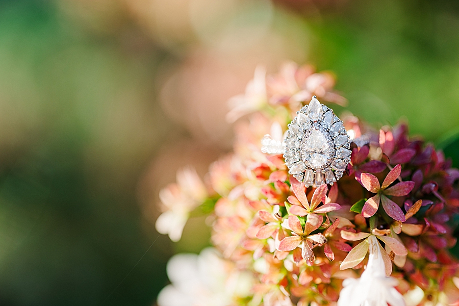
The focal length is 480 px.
[INFO] the diamond ring depth (from camera): 9.5 cm
[INFO] true distance the pink flower at <385, 192> to the pear-shaped center diamond at <315, 150>: 1.5 cm
[INFO] the flower petal at <386, 260> z distance from camera: 9.0 cm
[INFO] sensor-to-red leaf at <400, 188> distance: 9.2 cm
[INFO] true distance the red leaf at <400, 188> to pixel <279, 116>: 3.7 cm
[INFO] the diamond ring at <313, 146> to pixel <182, 195> dist: 4.9 cm
